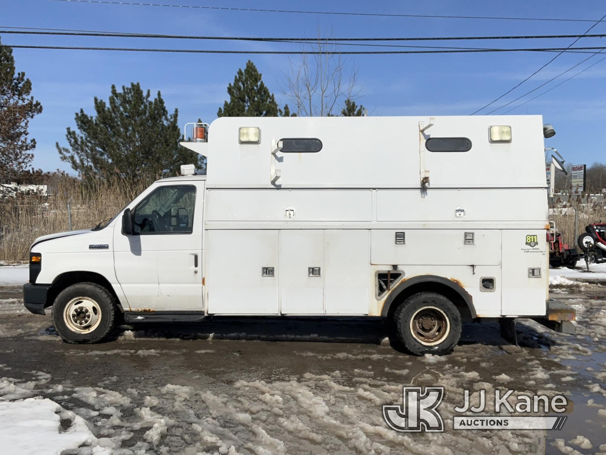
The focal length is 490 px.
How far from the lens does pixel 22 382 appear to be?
17.5ft

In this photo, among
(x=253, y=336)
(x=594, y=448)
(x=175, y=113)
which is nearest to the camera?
(x=594, y=448)

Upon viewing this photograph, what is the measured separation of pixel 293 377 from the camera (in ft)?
18.2

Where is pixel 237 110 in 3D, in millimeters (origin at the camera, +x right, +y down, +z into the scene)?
(-2759, -4935, 20562)

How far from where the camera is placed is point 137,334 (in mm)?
7410

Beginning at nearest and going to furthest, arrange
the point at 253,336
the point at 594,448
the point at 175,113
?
the point at 594,448 < the point at 253,336 < the point at 175,113

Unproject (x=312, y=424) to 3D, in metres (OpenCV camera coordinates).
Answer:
(0.09, 1.76, 4.34)

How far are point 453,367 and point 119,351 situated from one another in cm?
434

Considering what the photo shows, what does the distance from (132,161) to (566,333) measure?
2025 cm

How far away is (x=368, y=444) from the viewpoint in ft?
13.0

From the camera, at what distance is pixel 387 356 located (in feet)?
20.9

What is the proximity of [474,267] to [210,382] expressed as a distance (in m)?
3.48

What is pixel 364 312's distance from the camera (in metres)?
6.24

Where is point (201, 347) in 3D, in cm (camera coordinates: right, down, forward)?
(-142, 167, 681)

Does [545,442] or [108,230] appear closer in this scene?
[545,442]

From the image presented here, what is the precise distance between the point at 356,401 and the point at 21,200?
17.9 m

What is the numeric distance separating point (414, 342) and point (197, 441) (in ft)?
10.6

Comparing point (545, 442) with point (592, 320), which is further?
point (592, 320)

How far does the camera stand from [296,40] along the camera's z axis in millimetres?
13422

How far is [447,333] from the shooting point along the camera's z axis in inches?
245

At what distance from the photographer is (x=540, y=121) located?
20.2 ft

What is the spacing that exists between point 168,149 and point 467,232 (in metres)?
19.0

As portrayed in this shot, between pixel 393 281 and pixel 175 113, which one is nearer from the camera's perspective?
pixel 393 281
